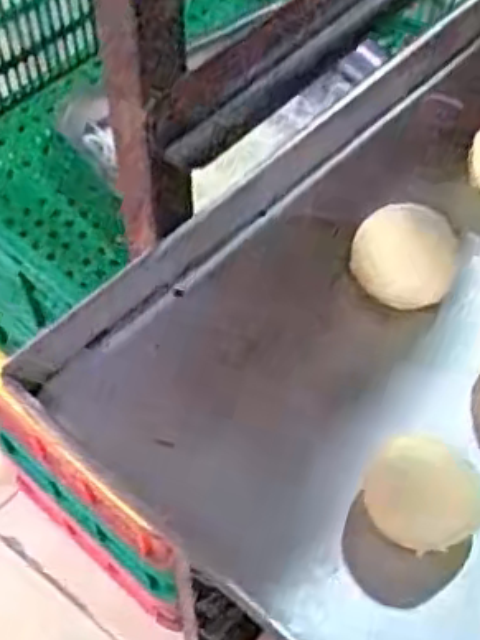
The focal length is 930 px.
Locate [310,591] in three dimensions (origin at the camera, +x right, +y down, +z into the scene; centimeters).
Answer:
(3.4, 13.0, 43.3)

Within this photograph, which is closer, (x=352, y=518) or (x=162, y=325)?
(x=352, y=518)

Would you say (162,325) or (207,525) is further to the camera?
(162,325)

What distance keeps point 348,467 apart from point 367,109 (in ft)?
0.796

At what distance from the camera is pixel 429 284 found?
517mm

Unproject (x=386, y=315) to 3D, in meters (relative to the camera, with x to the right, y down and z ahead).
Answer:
(0.082, -0.002, 0.525)

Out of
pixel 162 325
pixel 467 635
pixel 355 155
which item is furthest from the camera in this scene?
pixel 355 155

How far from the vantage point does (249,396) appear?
506 mm

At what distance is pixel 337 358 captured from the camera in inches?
20.29

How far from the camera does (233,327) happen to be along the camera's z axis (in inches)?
20.97

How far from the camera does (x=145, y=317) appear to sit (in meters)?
0.532

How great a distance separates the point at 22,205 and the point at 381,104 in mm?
500

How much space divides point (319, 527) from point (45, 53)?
743 mm

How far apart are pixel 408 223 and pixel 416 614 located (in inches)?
8.49

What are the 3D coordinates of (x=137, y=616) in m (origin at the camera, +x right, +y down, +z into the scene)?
(-0.153, 0.439, 1.345)

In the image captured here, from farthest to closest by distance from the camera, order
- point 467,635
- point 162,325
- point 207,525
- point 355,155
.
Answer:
point 355,155, point 162,325, point 207,525, point 467,635

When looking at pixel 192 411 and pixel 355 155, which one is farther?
pixel 355 155

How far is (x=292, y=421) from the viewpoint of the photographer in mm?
491

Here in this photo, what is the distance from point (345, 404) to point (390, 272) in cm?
8.2

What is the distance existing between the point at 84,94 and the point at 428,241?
601 mm

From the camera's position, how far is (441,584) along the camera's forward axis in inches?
16.76

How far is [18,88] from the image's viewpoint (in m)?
1.063

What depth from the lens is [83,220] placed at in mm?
973
